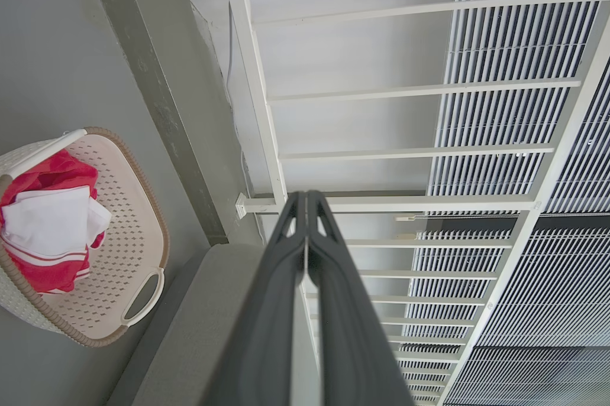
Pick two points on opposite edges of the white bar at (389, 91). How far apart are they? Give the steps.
Actual size ≈ 80.0 cm
Edge pixels: (267, 99), (580, 81)
Size in pixels = √((580 − 267)² + (99 − 81)²) = 314 px
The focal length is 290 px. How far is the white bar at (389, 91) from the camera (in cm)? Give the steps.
Distance from the camera = focal length × actual size ÷ size in pixels = 290 × 80.0 ÷ 314 = 73.9 cm
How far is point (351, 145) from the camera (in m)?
1.150
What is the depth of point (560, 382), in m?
1.528
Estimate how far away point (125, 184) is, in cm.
48.6
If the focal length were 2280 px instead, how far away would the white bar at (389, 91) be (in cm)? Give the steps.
Distance from the camera = focal length × actual size ÷ size in pixels = 2280 × 80.0 ÷ 314 = 580.9 cm
